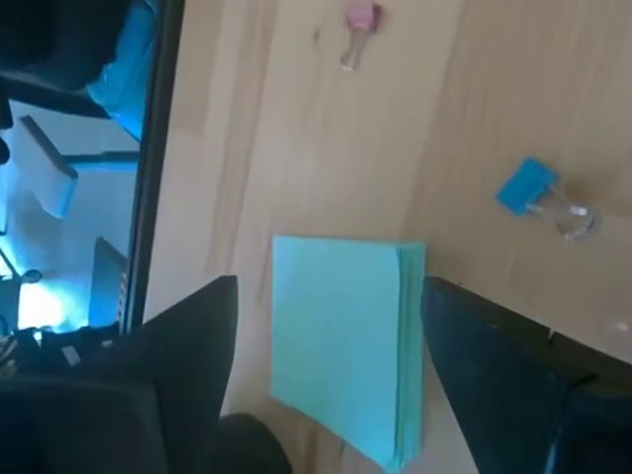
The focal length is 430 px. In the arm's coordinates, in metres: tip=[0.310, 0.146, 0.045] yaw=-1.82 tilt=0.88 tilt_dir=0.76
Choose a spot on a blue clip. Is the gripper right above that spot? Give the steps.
Blue clip: pixel (533, 191)
Spot straight below the gripper: (435, 295)
Error right in the picture ≈ 0.034 m
Error up in the picture ≈ 0.031 m
Picture right, in the arm's axes = (cos(yaw), sin(yaw)) = (cos(-1.82), sin(-1.82)) = (-0.247, -0.969)
Picture up, in the arm's axes = (-sin(yaw), cos(yaw)) = (0.969, -0.247)
Move = error right · picture right + error up · picture up = 0.034 · (-0.247, -0.969) + 0.031 · (0.969, -0.247) = (0.022, -0.041) m
Target = tip + move = (0.310, 0.146) + (0.022, -0.041) = (0.332, 0.105) m
Distance to move = √(0.022² + (-0.041)²) = 0.047 m
Lined up (within 0.02 m)? 0.047 ≥ 0.02, so no
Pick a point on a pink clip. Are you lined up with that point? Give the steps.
Pink clip: pixel (358, 24)
Spot straight below the gripper: (435, 295)
Error right in the picture ≈ -0.027 m
Error up in the picture ≈ 0.107 m
Picture right, in the arm's axes = (cos(yaw), sin(yaw)) = (cos(-1.82), sin(-1.82)) = (-0.247, -0.969)
Picture up, in the arm's axes = (-sin(yaw), cos(yaw)) = (0.969, -0.247)
Move = error right · picture right + error up · picture up = -0.027 · (-0.247, -0.969) + 0.107 · (0.969, -0.247) = (0.110, 0.000) m
Target = tip + move = (0.310, 0.146) + (0.110, 0.000) = (0.420, 0.146) m
Distance to move = √(0.110² + 0.000²) = 0.110 m
Lined up (within 0.02 m)? 0.110 ≥ 0.02, so no
